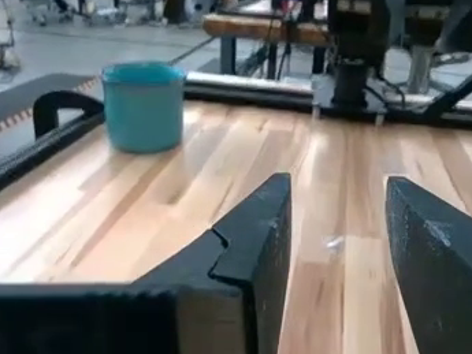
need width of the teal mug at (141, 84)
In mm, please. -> 96 millimetres.
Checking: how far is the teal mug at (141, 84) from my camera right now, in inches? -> 21.4 inches.
